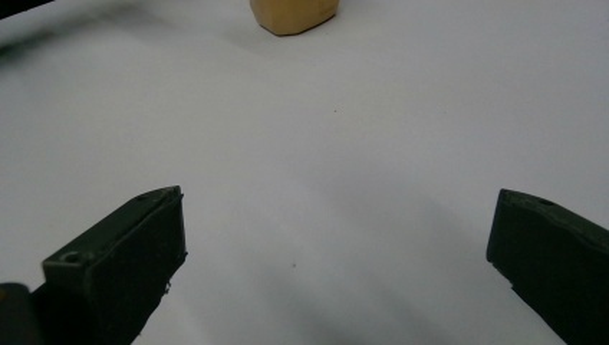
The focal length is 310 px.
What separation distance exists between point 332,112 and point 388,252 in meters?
0.10

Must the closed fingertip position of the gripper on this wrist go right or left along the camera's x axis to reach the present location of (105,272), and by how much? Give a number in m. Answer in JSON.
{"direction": "left", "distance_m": 0.047}

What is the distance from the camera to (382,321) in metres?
0.12

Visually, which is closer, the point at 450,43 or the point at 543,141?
the point at 543,141

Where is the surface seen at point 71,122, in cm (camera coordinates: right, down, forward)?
(-19.7, -4.2, 26.2)

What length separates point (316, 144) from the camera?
195mm

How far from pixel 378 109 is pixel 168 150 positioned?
14.6 centimetres

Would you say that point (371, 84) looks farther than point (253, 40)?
No

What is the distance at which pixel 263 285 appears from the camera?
144 millimetres

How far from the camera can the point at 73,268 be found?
55 millimetres

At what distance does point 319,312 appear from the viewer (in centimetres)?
13.2

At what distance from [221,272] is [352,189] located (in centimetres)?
7.9

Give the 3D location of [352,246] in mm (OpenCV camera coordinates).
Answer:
(23, 35, 148)

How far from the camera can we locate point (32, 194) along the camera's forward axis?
213mm

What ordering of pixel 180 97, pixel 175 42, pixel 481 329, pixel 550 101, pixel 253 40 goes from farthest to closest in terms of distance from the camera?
pixel 175 42 > pixel 253 40 > pixel 180 97 > pixel 550 101 > pixel 481 329

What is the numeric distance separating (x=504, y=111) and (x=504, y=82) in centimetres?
2.8

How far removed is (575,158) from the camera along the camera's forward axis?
156 mm

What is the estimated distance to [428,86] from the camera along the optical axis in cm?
21.2

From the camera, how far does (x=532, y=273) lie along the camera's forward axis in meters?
0.07

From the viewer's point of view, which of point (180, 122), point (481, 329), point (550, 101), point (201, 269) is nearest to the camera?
point (481, 329)

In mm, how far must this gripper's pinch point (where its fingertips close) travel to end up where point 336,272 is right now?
49

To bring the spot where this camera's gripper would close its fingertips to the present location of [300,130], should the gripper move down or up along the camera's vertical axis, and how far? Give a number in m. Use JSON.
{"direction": "up", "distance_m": 0.034}

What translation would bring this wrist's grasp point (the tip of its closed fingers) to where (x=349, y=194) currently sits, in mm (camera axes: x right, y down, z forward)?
(16, 5, 54)

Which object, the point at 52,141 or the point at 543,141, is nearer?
the point at 543,141

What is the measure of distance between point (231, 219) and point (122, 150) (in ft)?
0.38

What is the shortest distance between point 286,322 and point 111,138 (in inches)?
7.77

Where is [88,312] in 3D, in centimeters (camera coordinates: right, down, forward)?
(-3.9, 2.5, 5.6)
